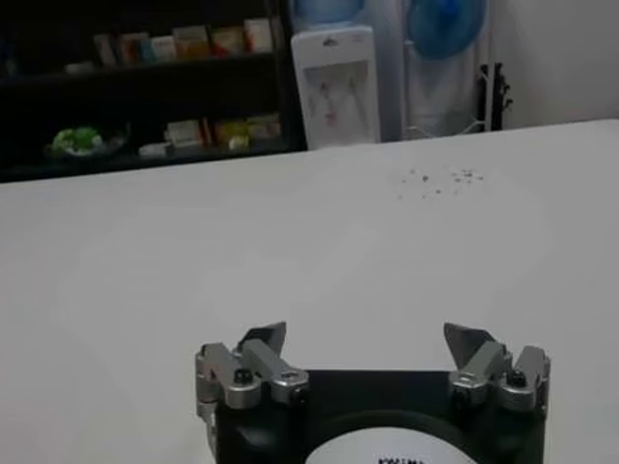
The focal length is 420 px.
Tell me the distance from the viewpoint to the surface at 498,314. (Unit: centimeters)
30.6 centimeters, roughly.
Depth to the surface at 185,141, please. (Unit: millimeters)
Somewhere near 1971 millimeters.
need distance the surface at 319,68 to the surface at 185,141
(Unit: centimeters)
77.3 centimeters or so.
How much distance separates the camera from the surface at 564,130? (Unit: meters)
The depth is 0.598 meters.
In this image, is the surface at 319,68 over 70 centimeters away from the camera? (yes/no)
Yes
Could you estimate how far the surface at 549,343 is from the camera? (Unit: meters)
Looks like 0.274 meters.
